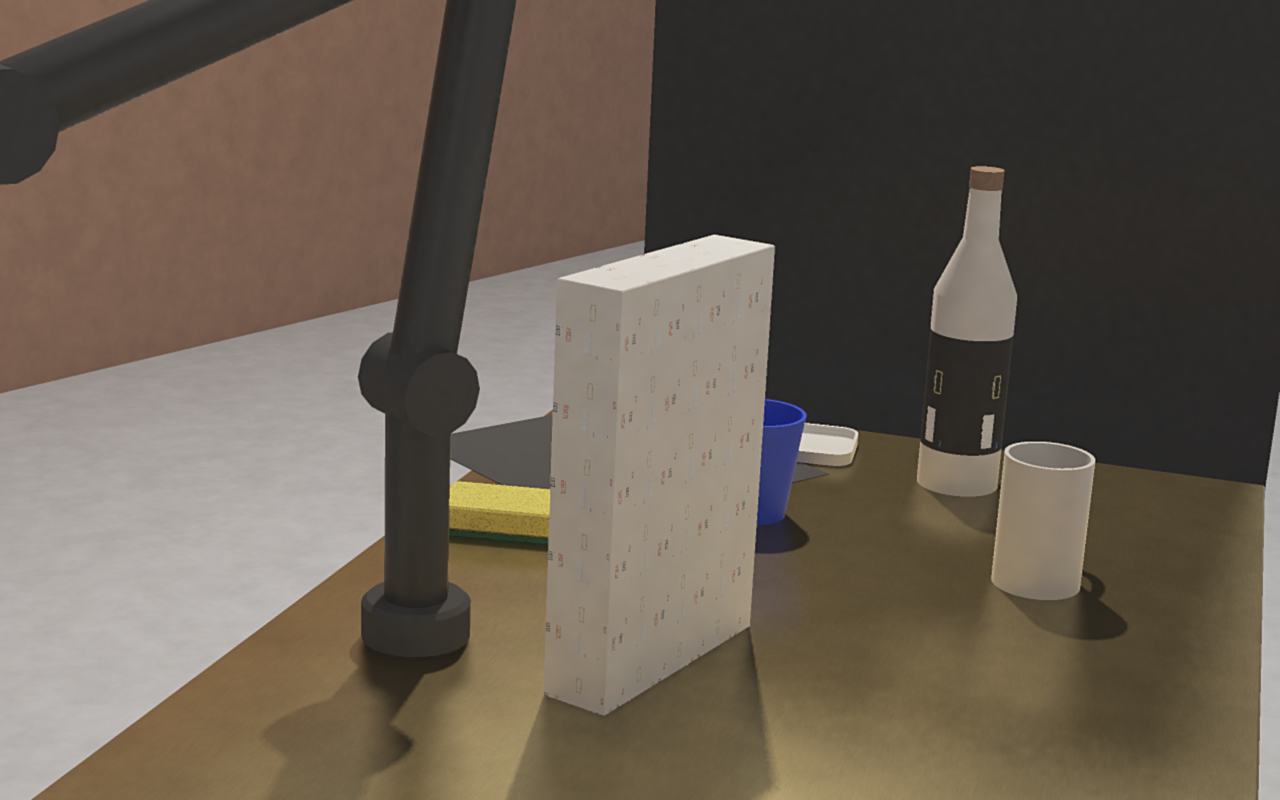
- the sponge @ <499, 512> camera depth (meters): 1.6
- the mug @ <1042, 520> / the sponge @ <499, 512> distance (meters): 0.4
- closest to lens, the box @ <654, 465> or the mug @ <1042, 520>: box
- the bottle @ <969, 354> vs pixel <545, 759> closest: pixel <545, 759>
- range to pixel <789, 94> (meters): 2.1
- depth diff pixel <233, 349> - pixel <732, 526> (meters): 3.3
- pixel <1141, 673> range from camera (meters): 1.4
